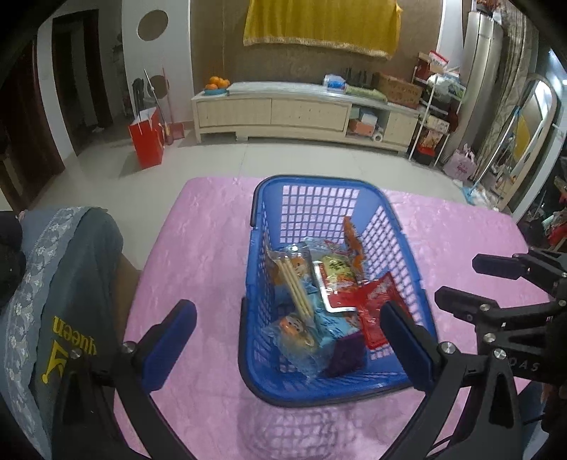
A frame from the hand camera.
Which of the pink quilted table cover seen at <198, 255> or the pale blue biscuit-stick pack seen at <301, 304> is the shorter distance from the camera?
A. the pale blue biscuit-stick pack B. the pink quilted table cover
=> A. the pale blue biscuit-stick pack
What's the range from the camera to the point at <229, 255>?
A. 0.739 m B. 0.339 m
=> B. 0.339 m
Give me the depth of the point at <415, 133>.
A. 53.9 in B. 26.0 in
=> A. 53.9 in
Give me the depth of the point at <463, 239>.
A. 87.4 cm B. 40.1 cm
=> B. 40.1 cm
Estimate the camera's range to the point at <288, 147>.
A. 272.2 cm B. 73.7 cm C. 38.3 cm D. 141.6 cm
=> D. 141.6 cm
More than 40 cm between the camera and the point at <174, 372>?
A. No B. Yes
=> A. No
